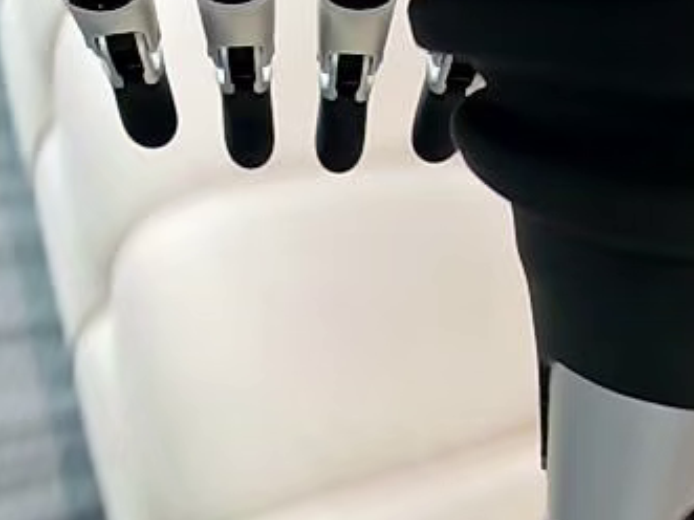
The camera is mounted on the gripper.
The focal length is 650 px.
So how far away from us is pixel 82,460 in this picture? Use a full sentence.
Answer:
The z-distance from the camera to pixel 82,460 is 0.601 meters.
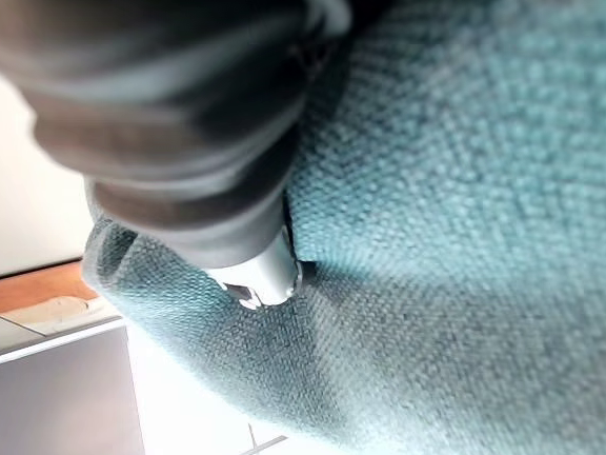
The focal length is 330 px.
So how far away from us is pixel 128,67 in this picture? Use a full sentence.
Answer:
The z-distance from the camera to pixel 128,67 is 0.050 meters.
